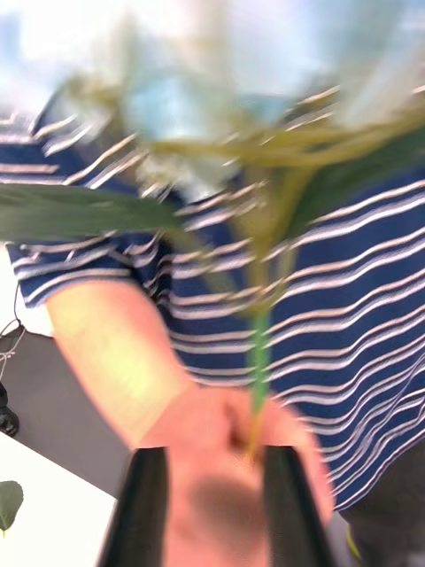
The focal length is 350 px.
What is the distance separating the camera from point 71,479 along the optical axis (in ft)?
1.654

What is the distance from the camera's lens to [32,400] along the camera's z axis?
65.37 inches

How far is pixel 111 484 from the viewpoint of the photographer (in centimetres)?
123.7

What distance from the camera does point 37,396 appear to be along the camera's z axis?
168.6cm

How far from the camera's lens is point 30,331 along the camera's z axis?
2231mm

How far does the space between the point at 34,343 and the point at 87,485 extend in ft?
6.054

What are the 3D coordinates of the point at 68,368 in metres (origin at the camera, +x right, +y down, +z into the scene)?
(-0.746, 0.447, 1.856)

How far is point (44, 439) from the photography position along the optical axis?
1447mm

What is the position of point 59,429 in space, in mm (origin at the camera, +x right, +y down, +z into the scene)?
(-639, 624, 1489)

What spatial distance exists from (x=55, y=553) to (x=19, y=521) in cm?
7.8

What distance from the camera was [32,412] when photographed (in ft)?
5.233

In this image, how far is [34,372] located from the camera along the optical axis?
185.2 cm
